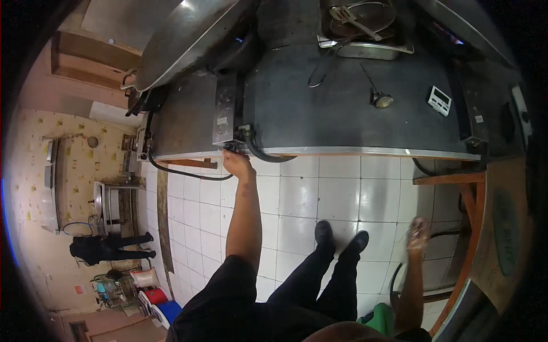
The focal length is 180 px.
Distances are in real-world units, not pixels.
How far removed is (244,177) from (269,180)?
911 millimetres

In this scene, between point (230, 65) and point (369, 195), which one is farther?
point (369, 195)

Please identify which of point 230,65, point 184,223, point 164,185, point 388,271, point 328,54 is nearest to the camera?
point 328,54

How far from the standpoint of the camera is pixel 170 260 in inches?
80.44

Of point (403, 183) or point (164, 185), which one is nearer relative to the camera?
point (403, 183)

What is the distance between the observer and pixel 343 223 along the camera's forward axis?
1.12 meters

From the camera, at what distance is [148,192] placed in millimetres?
2254

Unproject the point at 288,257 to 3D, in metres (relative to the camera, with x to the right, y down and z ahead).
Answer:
(0.132, 0.655, 1.271)

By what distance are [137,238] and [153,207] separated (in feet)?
3.61

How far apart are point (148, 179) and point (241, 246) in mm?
2710

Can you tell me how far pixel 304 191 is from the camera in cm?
125.0

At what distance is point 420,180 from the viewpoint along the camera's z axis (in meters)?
0.80

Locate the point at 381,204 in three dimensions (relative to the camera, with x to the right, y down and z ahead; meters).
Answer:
(0.742, 0.197, 1.005)

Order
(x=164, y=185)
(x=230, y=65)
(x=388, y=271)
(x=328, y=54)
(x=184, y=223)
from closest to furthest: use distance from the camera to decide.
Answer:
(x=328, y=54) → (x=230, y=65) → (x=388, y=271) → (x=184, y=223) → (x=164, y=185)

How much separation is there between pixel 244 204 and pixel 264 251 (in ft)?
3.56

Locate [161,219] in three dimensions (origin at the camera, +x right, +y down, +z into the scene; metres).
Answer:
(-1.585, 0.637, 2.082)

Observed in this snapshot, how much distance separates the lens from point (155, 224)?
86.15 inches

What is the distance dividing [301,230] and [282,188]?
1.141 ft

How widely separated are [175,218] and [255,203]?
1.93 m

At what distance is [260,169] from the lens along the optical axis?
1.38 m

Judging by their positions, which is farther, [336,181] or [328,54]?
[336,181]

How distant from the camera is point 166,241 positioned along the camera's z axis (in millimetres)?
2079

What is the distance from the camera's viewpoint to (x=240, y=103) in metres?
0.55
